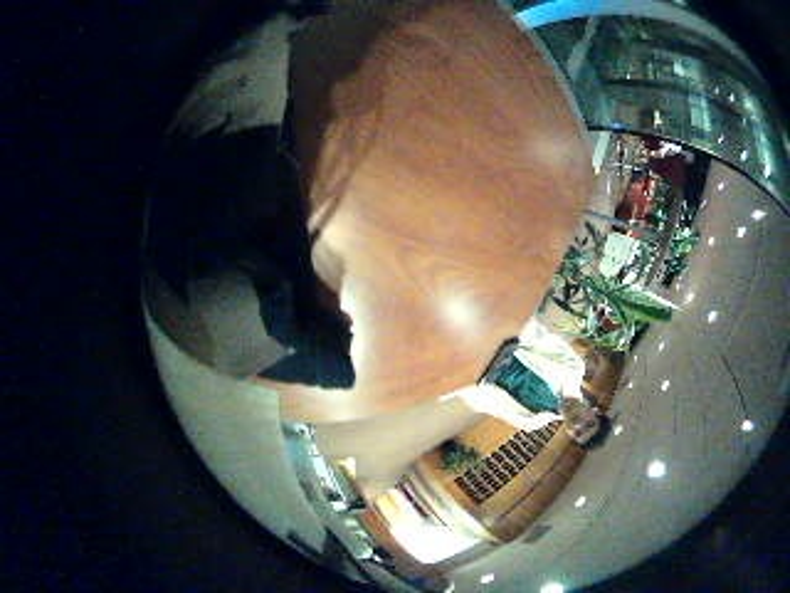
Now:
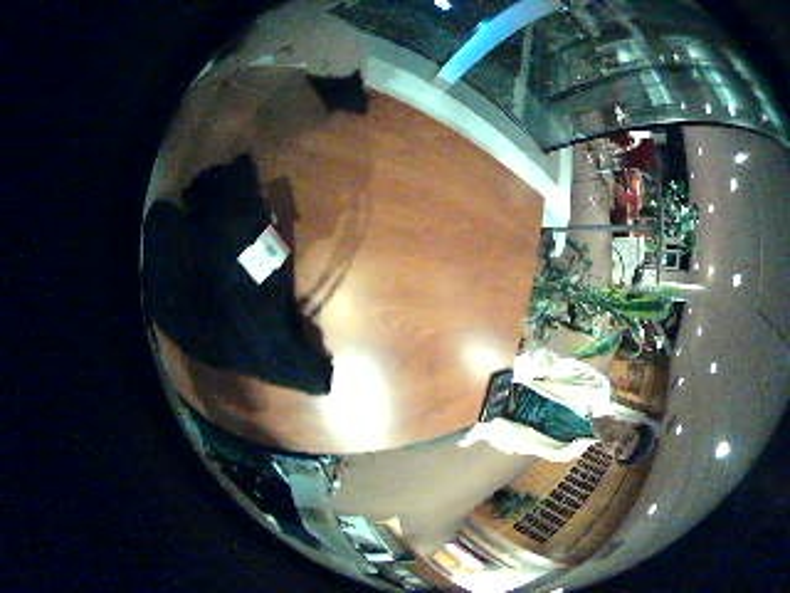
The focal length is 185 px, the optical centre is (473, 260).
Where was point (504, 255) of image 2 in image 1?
[554, 224]
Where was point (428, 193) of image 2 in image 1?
[515, 129]
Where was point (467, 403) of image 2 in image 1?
[474, 367]
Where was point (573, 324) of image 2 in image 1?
[565, 303]
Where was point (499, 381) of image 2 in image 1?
[507, 349]
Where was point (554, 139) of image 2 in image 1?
[597, 120]
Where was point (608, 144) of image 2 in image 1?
[638, 142]
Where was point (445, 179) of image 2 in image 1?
[533, 120]
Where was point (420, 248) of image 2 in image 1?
[491, 192]
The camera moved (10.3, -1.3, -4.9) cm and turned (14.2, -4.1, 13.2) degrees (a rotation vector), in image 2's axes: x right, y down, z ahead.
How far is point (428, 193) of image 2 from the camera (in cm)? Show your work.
Match in image 1: (515, 129)
Lens distortion: too large to triangulate
Depth by eye ~ 27.1 cm
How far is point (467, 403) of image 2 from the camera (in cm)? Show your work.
Match in image 1: (474, 367)
Lens distortion: too large to triangulate
Depth by eye ~ 35.2 cm
